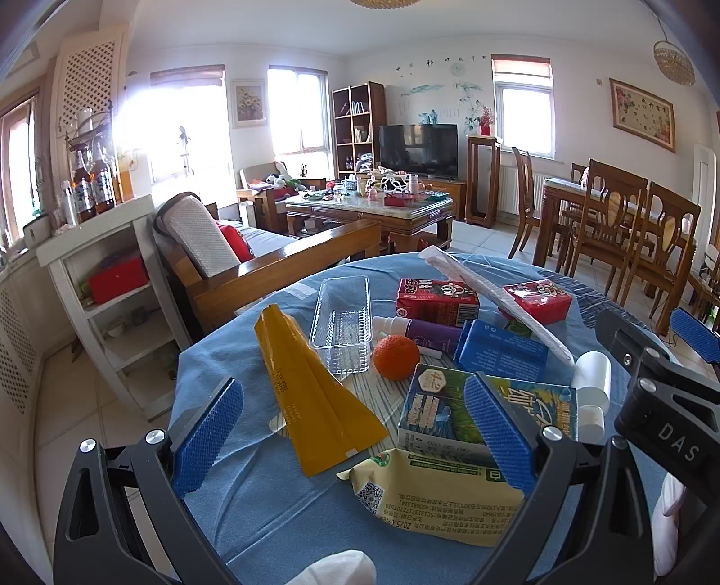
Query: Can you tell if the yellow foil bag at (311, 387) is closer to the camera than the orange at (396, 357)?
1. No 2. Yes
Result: 2.
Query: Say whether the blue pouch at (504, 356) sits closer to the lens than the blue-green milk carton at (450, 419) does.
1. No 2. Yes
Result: 1.
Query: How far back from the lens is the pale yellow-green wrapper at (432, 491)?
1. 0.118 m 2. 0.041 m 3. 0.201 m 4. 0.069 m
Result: 1.
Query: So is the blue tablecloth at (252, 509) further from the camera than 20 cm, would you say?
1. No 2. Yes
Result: 1.
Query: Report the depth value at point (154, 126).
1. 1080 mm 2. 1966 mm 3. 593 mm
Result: 2.
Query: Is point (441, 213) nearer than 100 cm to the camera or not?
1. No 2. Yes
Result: 1.
